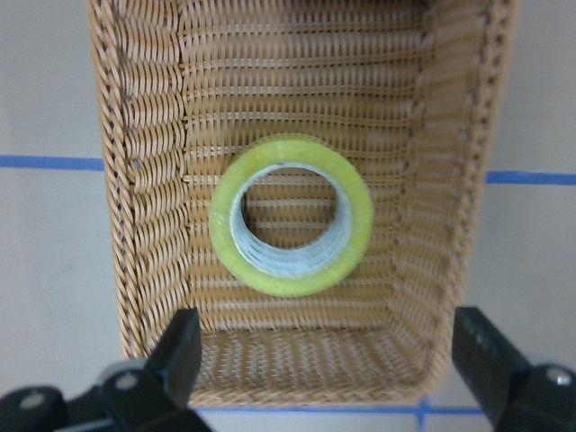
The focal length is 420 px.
- How much farther forward along the tool axis is the tape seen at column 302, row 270 than the fingertips in cm?
- 13.7 centimeters.
- Which way should the end effector shift to line up with the basket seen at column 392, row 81, left or right?
- Right.
- How much should the hand move up or down, in its own frame, to line up with the basket in cm?
- Up by 10.3 centimeters.
